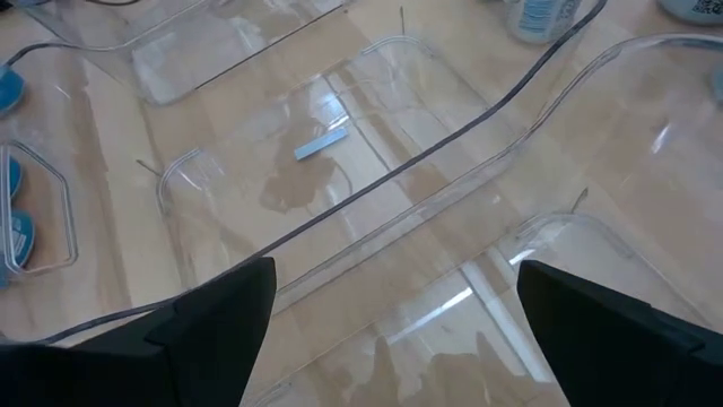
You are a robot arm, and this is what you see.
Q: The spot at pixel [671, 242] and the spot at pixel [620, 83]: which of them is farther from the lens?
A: the spot at pixel [620, 83]
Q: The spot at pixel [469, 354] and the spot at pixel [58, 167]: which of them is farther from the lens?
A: the spot at pixel [58, 167]
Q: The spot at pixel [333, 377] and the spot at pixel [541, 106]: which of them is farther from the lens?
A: the spot at pixel [541, 106]
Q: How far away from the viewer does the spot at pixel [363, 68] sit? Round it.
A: roughly 28 cm
